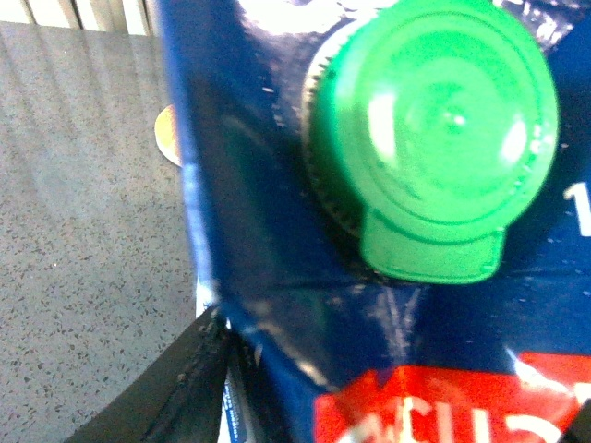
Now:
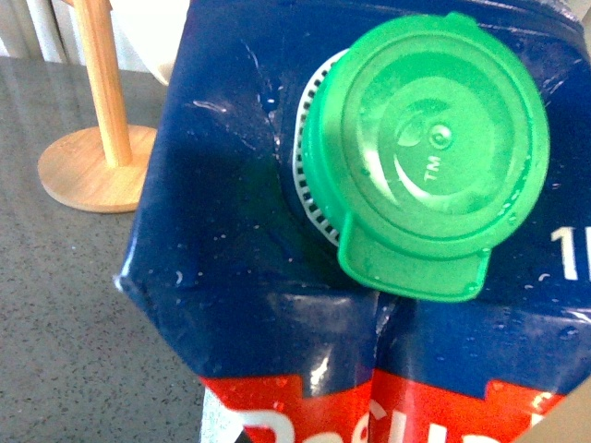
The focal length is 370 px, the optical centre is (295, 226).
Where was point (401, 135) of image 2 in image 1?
moved
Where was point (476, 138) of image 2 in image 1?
moved
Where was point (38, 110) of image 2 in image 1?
[131, 82]
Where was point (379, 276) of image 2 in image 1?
moved
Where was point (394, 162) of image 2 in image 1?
moved
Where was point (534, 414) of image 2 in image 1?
moved
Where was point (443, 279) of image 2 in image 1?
moved
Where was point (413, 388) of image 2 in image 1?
moved
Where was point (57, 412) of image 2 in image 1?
hidden
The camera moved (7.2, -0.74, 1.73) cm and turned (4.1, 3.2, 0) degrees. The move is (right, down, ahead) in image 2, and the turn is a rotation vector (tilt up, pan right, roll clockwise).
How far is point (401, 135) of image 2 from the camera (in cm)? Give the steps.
In image 1: it moved, so can't triangulate
Estimated depth ≈ 5.6 cm
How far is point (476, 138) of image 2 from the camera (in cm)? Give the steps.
In image 1: it moved, so can't triangulate
Estimated depth ≈ 5.7 cm
